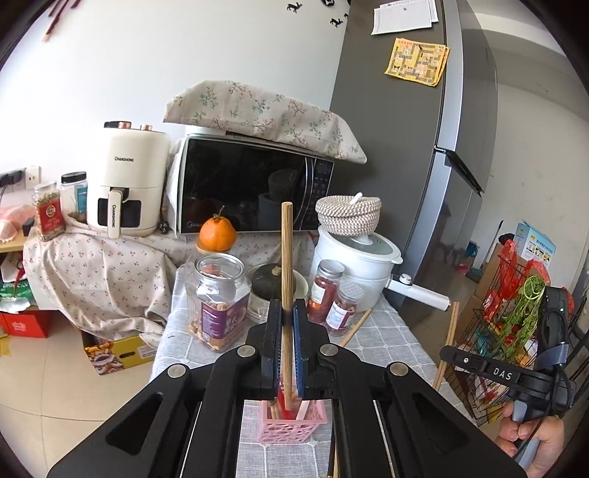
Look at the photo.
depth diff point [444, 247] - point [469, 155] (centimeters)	16.8
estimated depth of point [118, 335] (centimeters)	49.9
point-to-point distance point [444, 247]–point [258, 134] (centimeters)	77.8
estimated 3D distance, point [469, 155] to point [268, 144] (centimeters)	71.5
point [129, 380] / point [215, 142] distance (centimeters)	75.4
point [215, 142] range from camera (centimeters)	47.9
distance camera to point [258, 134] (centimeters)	50.7
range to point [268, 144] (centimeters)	55.5
